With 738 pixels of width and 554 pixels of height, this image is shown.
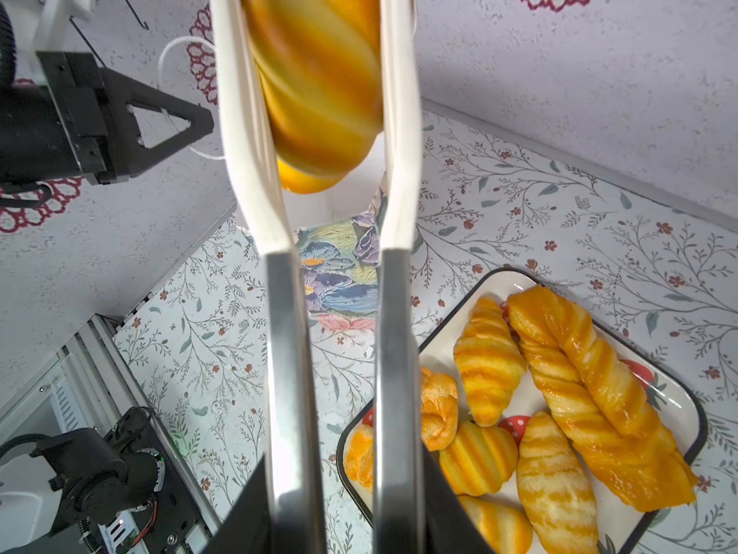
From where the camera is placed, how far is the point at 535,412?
0.381 meters

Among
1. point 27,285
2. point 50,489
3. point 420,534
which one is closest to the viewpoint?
point 420,534

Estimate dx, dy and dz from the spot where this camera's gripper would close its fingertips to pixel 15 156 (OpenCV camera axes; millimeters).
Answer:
(-209, -117, 77)

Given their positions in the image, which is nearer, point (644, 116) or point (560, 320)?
point (560, 320)

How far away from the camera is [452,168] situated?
1.836 feet

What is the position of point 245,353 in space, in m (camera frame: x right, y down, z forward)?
(-0.198, 0.113, 0.483)

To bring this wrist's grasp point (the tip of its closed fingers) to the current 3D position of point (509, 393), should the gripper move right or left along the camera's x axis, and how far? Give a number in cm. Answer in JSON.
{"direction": "right", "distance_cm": 16.8}

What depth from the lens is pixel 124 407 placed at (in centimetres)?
47.9

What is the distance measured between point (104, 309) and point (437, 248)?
2.092 ft

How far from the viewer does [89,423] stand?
0.474 meters

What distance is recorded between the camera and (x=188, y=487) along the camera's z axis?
1.364ft

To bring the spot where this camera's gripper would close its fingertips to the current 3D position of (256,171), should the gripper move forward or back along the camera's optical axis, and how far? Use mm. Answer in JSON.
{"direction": "back", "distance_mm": 27}

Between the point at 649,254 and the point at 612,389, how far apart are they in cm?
20.8

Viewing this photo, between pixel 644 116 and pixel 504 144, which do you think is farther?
pixel 504 144

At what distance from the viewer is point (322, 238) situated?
0.244m

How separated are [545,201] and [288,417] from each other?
54.9 centimetres

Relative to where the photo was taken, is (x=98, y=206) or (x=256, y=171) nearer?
(x=256, y=171)

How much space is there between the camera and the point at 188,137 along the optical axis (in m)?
0.244

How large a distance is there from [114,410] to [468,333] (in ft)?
1.848

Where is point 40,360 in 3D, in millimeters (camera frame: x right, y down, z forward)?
(-599, 142, 524)

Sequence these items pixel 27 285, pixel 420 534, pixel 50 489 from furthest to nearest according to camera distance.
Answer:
pixel 27 285 → pixel 50 489 → pixel 420 534

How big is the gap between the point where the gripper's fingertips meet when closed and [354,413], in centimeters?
35.4

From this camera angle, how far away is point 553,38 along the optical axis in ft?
1.473

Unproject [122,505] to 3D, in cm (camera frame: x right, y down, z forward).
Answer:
(-29.6, 25.5, 35.4)

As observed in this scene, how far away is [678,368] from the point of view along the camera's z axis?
0.394 meters

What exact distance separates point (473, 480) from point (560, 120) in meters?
0.523

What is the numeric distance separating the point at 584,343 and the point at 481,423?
0.479 ft
